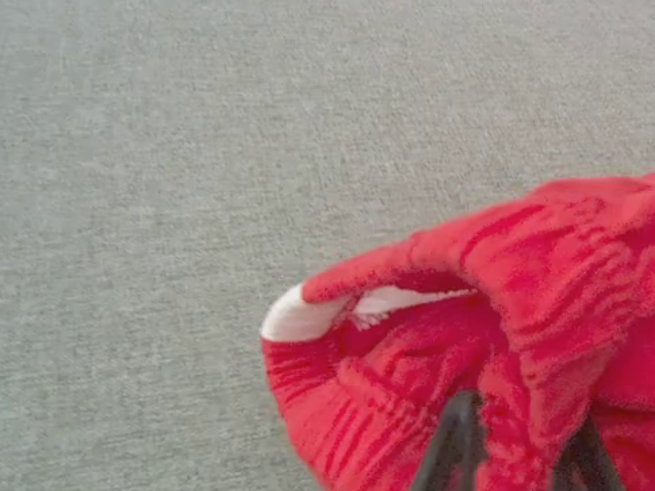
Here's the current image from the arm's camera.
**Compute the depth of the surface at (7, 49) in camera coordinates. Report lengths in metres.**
0.278

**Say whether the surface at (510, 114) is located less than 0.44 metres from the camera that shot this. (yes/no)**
yes

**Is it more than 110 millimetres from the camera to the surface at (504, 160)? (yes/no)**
yes

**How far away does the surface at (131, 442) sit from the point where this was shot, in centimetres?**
16.0

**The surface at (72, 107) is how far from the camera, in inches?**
9.8

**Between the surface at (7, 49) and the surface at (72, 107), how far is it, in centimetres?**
4.7

